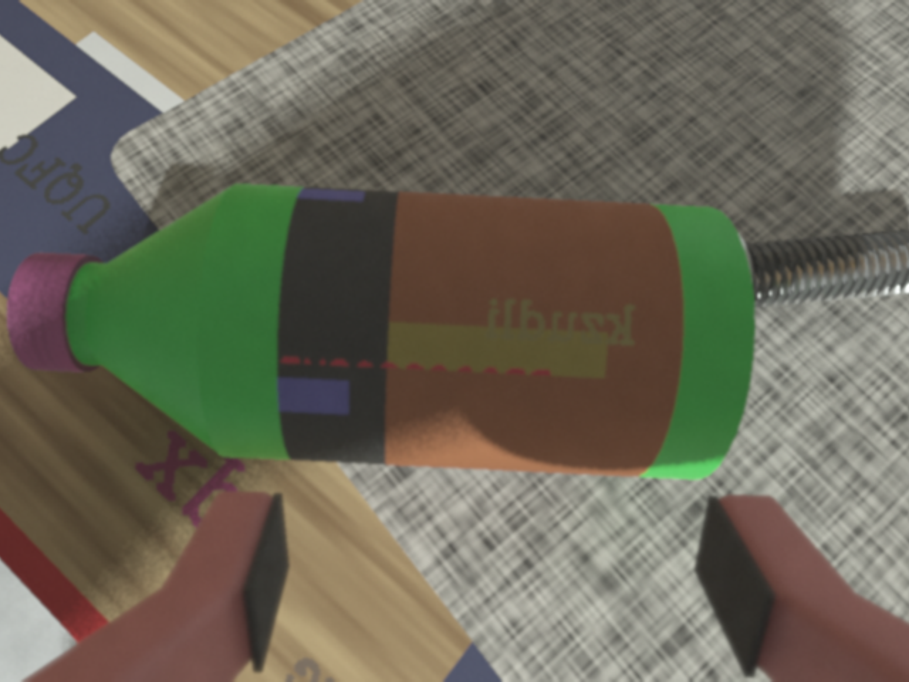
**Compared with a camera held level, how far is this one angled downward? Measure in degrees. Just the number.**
67

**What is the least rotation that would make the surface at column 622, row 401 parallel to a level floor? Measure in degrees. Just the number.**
44

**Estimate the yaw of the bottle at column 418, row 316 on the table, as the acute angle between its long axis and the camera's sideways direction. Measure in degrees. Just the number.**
1

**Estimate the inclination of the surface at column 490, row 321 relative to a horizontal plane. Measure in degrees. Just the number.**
21

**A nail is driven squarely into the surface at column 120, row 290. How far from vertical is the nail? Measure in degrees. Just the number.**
33

